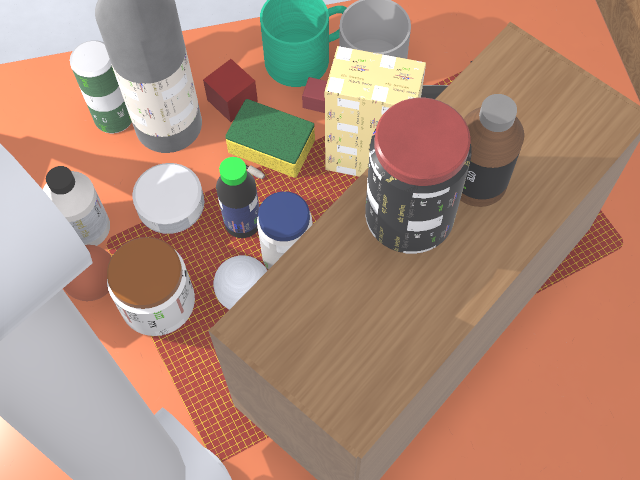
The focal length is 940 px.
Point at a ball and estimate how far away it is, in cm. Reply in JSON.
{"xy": [236, 278], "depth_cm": 106.7}
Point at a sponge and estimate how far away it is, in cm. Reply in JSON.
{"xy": [270, 137], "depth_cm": 117.6}
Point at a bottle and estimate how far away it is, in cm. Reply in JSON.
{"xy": [492, 150], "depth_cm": 80.9}
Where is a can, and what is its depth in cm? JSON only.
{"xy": [100, 86], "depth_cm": 113.1}
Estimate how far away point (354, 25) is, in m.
1.246
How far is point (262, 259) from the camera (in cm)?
115.0
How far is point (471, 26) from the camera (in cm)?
129.7
